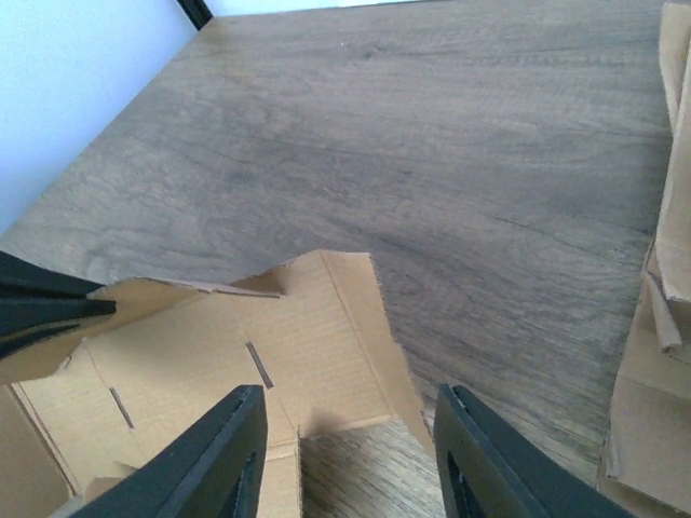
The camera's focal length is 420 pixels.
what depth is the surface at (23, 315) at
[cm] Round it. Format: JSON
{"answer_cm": 16}

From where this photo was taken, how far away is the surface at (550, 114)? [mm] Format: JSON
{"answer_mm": 313}

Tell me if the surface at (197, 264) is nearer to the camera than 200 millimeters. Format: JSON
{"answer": false}

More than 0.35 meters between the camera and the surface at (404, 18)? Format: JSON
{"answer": true}

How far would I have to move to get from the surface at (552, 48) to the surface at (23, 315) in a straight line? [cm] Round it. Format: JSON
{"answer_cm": 41}

